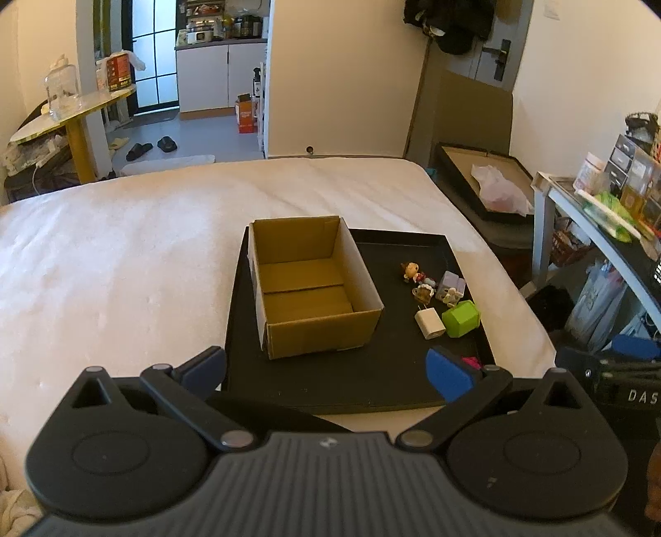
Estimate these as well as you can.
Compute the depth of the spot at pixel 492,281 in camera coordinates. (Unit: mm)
That's 586 mm.
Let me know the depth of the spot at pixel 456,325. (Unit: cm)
Depth: 46.7 cm.
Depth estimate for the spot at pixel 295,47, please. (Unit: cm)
The camera is 134.5 cm from the spot at pixel 295,47.
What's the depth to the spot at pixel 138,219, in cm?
It's 63.5 cm away.
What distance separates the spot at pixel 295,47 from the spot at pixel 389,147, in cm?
Approximately 92.6 cm.
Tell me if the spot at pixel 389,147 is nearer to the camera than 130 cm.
no
